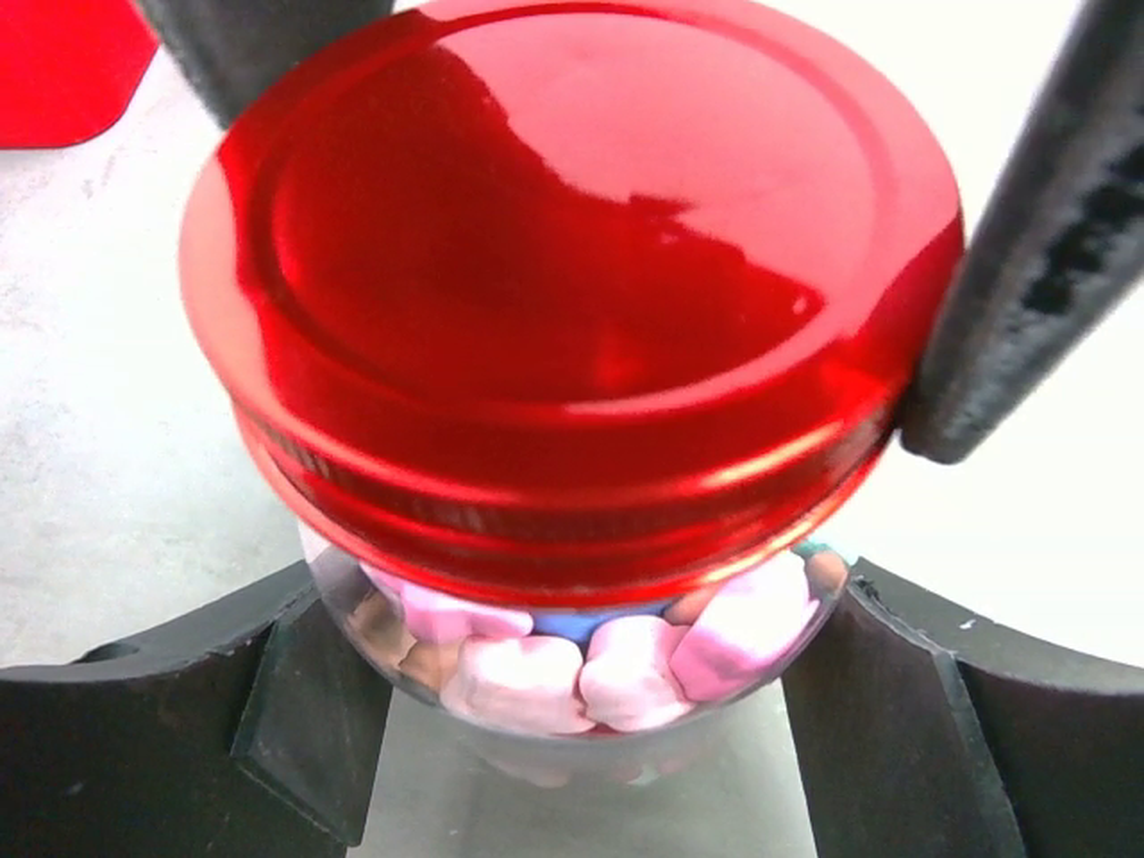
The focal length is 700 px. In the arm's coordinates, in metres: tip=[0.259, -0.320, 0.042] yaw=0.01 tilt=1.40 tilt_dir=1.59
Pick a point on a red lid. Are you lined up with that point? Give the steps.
Red lid: at (565, 286)
Spot straight below the gripper: (585, 519)
Error right in the picture ≈ 0.006 m (as if seen from straight overhead; perspective puts the point's pixel left of the landing spot)
Error up in the picture ≈ -0.023 m (as if seen from straight overhead; perspective puts the point's pixel above the landing spot)
Picture right, in the arm's axes = (cos(yaw), sin(yaw)) = (cos(0.01), sin(0.01)) = (1.000, 0.010)
Picture up, in the arm's axes = (-sin(yaw), cos(yaw)) = (-0.010, 1.000)
Move = error right × picture right + error up × picture up = 0.006 × (1.000, 0.010) + (-0.023) × (-0.010, 1.000) = (0.006, -0.023) m
New position = tip + move = (0.259, -0.320) + (0.006, -0.023) = (0.265, -0.343) m
Length of the move = √(0.006² + (-0.023)²) = 0.024 m
Lined up (within 0.02 m)? 0.024 ≥ 0.02, so no
